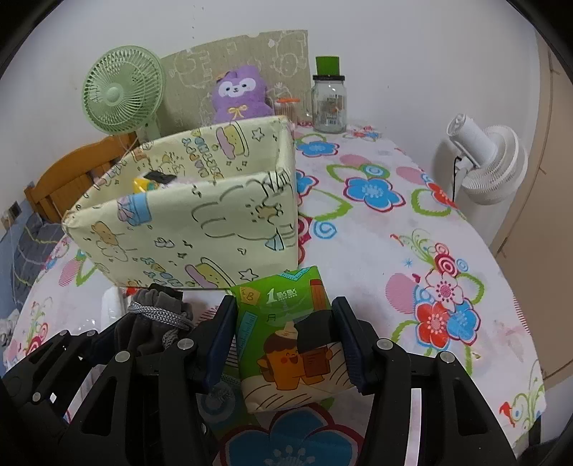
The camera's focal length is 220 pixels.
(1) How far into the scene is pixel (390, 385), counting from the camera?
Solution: 2.1 inches.
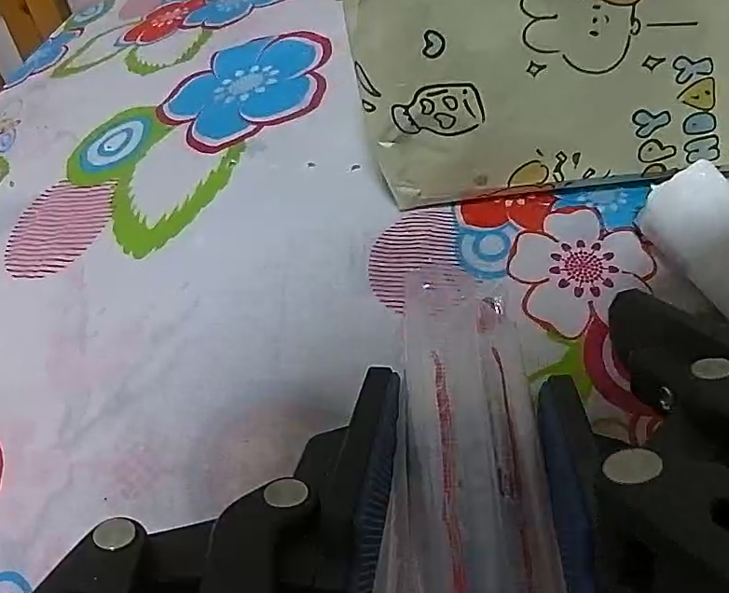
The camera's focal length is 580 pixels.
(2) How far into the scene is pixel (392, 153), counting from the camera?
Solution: 6.1 inches.
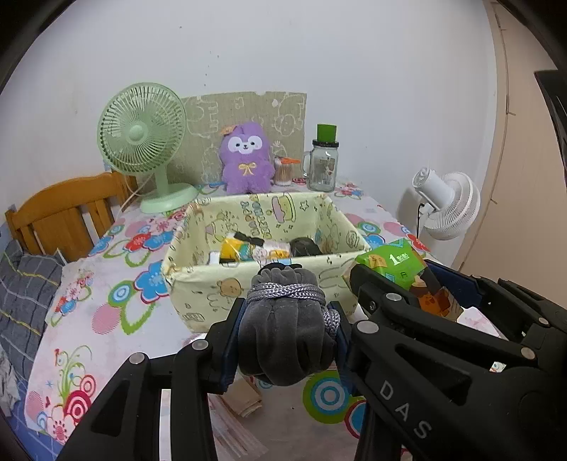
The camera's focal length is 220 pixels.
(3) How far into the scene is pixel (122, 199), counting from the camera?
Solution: 21.8 inches.
